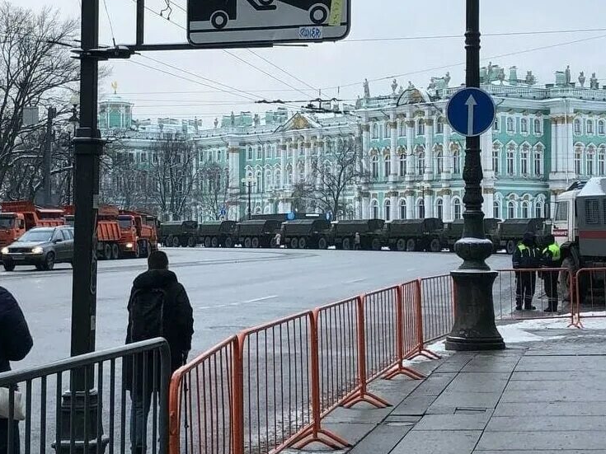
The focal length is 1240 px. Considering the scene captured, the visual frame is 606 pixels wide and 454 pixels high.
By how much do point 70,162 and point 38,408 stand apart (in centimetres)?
7255

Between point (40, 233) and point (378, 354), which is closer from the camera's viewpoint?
point (378, 354)

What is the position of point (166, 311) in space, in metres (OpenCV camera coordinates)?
(-1.01, 0.62, 9.24)

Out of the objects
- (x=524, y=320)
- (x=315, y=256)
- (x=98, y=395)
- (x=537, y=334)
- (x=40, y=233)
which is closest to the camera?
(x=98, y=395)

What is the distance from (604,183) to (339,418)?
81.3 ft

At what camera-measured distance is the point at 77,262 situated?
6.63m

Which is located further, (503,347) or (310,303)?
(310,303)

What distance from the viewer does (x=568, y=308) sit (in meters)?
27.5

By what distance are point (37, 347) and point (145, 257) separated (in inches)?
2049

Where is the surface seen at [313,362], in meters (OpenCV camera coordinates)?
(0.08, 0.98, 8.92)

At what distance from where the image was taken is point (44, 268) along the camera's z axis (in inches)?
1844

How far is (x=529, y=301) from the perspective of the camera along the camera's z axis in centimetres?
2553

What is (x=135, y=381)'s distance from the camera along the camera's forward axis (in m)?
5.49

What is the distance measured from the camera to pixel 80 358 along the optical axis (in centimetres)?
477

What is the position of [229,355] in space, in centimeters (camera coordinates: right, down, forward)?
(-41, 72, 699)

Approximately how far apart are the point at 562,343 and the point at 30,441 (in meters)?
12.5

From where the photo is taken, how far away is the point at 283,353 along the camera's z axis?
1054 centimetres

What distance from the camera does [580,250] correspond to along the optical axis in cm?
3420

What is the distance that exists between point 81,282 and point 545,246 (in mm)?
22718

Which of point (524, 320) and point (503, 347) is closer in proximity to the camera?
point (503, 347)

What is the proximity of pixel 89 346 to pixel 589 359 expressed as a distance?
884 cm

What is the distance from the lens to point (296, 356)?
10198 millimetres

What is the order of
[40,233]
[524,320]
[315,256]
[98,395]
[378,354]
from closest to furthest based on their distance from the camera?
[98,395] → [378,354] → [524,320] → [40,233] → [315,256]
